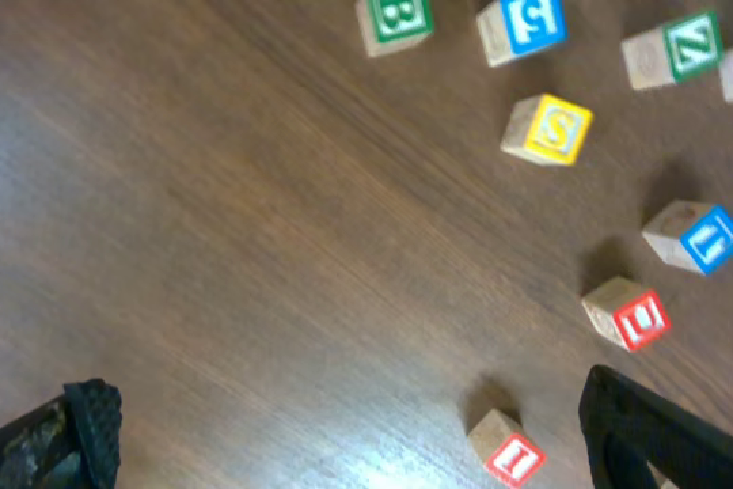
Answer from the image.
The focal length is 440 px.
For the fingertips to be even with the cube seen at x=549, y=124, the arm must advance 17 centimetres.
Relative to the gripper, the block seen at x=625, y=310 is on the right.
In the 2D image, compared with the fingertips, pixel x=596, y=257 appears higher.
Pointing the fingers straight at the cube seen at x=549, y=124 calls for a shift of 12 centimetres to the right and 3 centimetres up.
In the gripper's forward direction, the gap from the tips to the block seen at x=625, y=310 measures 15 centimetres.
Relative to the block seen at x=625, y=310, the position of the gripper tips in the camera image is lower.
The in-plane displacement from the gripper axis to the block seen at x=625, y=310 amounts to 17 centimetres to the right and 8 centimetres down.
